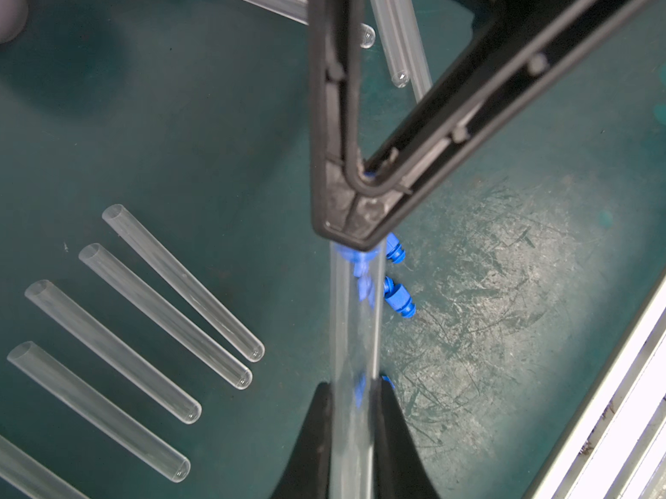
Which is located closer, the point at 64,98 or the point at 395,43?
the point at 395,43

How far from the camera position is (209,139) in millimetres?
223

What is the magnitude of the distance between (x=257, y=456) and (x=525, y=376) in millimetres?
201

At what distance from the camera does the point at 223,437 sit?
217 millimetres

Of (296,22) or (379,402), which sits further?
(296,22)

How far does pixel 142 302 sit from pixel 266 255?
9.7 centimetres

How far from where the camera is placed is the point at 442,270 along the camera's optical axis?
0.205 metres

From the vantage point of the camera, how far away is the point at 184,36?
226mm

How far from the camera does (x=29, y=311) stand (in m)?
0.233

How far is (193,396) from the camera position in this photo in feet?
0.721

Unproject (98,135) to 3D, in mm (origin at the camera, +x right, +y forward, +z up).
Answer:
(-177, 231, 82)

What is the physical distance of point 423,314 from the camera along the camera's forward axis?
0.206m

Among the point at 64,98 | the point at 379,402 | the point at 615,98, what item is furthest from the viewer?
the point at 64,98

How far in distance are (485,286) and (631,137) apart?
0.491 feet

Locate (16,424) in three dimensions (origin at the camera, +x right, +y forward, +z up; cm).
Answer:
(-23.1, 23.2, -12.1)

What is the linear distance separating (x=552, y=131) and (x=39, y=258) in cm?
39.4

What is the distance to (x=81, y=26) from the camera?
0.234 m

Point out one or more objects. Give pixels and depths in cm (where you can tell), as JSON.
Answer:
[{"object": "green mat", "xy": [211, 145], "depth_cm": 22.3}, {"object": "clear test tube", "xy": [355, 330]}]
